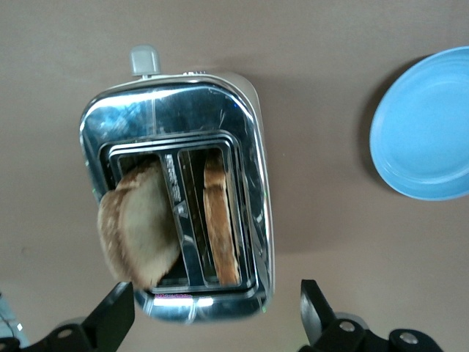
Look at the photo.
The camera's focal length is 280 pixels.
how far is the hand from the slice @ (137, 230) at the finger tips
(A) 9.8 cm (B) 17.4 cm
A
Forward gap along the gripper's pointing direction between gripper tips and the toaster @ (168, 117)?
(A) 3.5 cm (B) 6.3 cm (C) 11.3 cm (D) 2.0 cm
B
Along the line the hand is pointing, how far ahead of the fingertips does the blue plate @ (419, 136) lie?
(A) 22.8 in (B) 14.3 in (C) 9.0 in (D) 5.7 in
C
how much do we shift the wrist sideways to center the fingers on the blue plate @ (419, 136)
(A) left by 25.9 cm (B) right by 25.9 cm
B
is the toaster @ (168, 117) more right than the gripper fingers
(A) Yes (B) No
B
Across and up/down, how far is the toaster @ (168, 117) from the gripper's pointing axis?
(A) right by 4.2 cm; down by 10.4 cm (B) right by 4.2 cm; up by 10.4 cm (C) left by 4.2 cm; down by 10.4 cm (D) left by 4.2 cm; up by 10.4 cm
D
